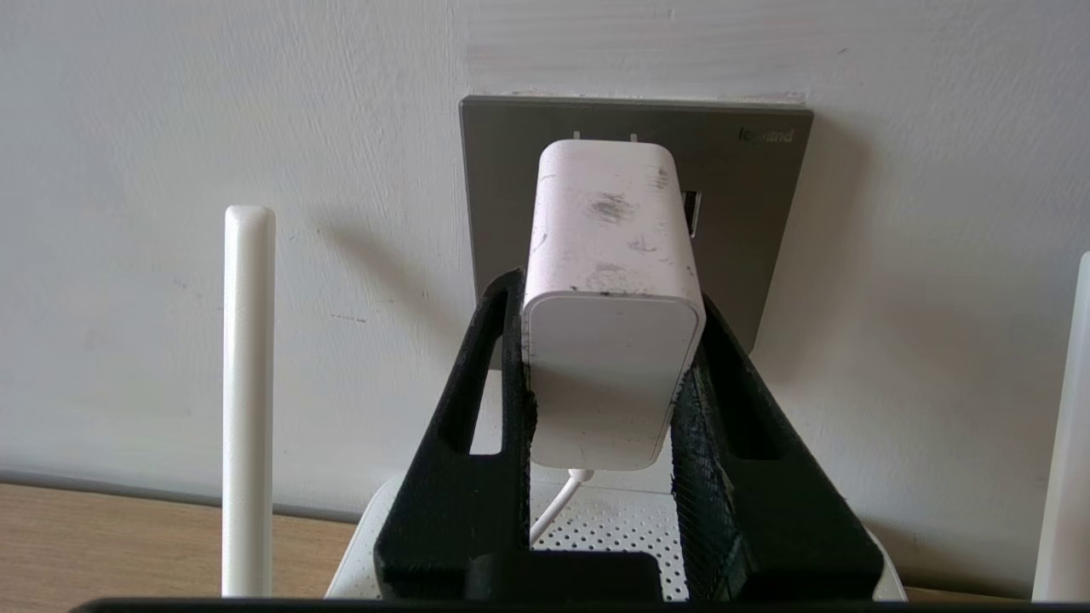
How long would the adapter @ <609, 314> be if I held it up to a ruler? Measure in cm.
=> ~7.0 cm
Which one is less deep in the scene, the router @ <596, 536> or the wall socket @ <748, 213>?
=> The wall socket
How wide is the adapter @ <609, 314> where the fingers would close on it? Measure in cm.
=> ~2.9 cm
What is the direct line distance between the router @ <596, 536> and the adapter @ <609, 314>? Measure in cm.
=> ~13.6 cm
